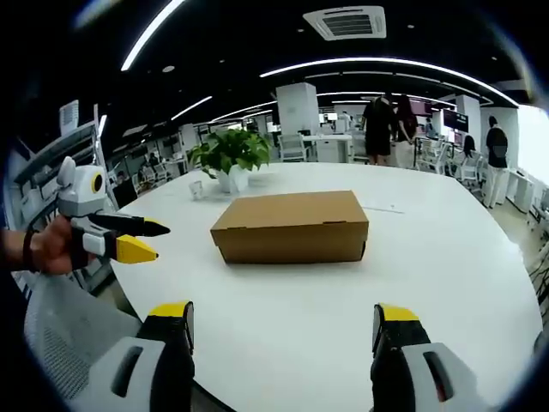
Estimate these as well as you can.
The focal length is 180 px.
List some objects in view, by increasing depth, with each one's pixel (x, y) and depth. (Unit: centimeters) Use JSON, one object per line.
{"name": "brown cardboard box", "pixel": [316, 227], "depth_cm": 30.4}
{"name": "green potted plant", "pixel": [226, 156], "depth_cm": 66.6}
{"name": "white office chair", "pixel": [358, 154], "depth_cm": 278.4}
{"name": "white desk", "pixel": [334, 148], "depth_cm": 291.5}
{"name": "white office chair", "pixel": [292, 147], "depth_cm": 325.5}
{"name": "white office chair", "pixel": [148, 172], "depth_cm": 424.7}
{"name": "white office chair", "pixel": [161, 173], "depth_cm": 441.1}

